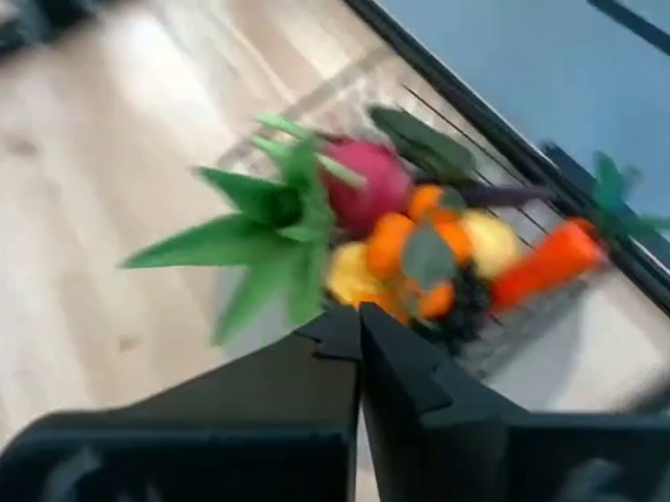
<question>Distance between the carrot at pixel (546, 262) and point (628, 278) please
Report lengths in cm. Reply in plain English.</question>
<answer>The straight-line distance between the carrot at pixel (546, 262) and point (628, 278) is 14.6 cm.</answer>
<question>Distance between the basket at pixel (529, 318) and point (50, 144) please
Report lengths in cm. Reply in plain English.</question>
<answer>The straight-line distance between the basket at pixel (529, 318) and point (50, 144) is 64.9 cm.</answer>
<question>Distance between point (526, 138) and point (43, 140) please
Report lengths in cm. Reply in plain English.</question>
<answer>The straight-line distance between point (526, 138) and point (43, 140) is 63.8 cm.</answer>
